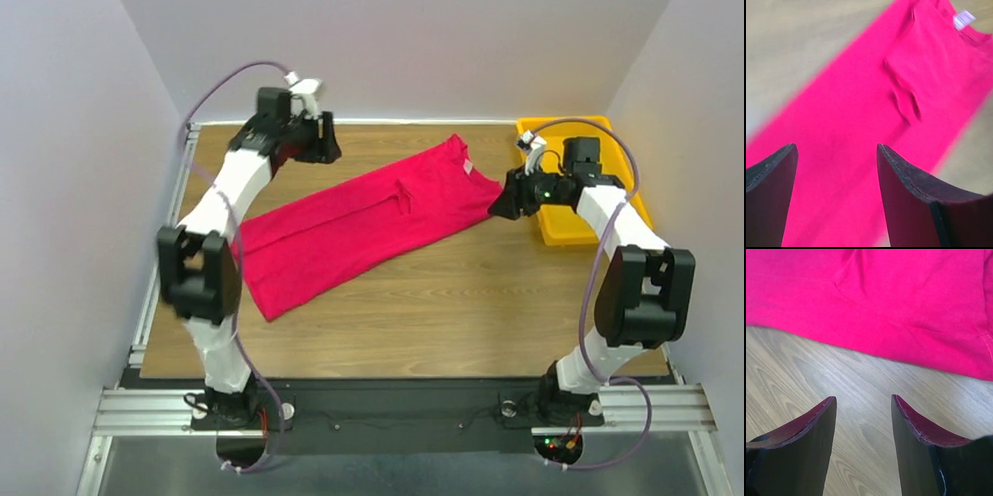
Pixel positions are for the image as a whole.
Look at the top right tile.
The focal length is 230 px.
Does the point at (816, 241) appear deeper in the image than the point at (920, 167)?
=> no
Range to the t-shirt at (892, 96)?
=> around 38.0cm
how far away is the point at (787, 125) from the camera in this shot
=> around 31.9cm
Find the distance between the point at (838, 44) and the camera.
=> around 36.0cm
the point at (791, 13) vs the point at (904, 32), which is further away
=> the point at (904, 32)
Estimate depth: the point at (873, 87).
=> around 36.9cm
